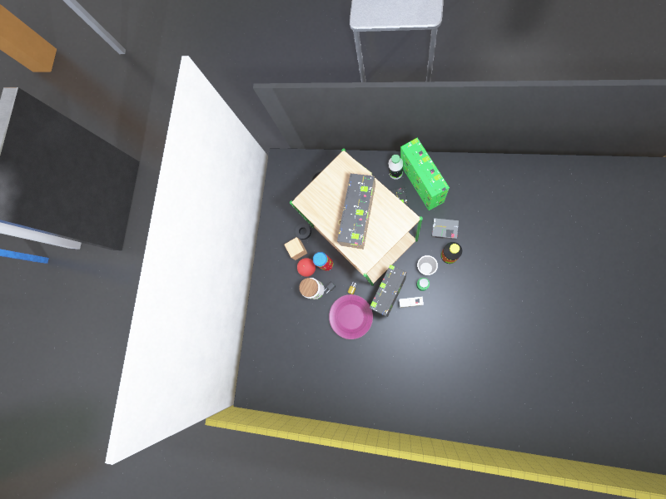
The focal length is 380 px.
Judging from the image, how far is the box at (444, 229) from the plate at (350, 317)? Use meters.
0.48
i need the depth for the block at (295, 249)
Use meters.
1.46
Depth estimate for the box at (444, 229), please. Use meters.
1.42
